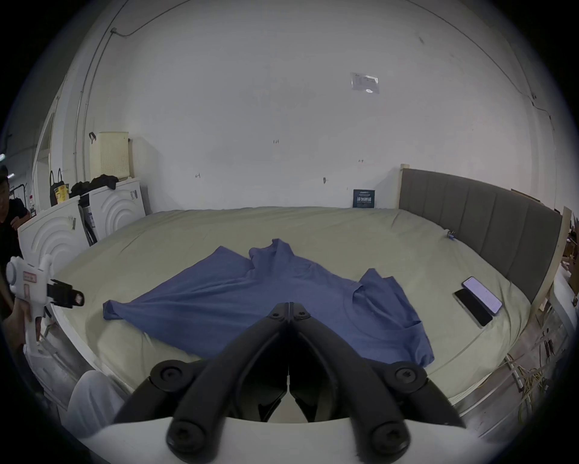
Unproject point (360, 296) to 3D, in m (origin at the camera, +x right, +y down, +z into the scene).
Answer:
(0.159, 0.145, 0.349)

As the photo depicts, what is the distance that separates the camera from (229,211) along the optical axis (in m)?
1.07

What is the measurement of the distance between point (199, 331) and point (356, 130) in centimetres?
135.5

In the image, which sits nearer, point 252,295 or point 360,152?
point 252,295

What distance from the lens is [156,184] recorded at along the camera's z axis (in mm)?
1218

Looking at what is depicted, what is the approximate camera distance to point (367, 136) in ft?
3.40

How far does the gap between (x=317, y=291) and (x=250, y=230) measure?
18.28 inches

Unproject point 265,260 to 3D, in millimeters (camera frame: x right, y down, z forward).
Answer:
(-71, 85, 500)

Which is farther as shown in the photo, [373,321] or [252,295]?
[252,295]

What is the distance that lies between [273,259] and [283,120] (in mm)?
1000

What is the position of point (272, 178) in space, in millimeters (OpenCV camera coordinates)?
(-126, -383, 1186)

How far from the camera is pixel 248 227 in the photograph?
2.561 ft

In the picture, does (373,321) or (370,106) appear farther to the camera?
(370,106)

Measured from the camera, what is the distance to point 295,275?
0.44m

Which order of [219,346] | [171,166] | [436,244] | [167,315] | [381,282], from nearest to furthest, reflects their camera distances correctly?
[219,346], [167,315], [381,282], [436,244], [171,166]

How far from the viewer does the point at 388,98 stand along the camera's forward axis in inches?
35.34

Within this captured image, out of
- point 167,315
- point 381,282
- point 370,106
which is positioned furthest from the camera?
point 370,106

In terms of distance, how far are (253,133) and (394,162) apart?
3.525ft

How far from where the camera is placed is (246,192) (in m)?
1.23

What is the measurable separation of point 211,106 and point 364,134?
1.16m

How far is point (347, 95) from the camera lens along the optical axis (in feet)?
3.04

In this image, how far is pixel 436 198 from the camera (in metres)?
0.68

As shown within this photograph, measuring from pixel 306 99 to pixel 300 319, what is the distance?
4.307 ft
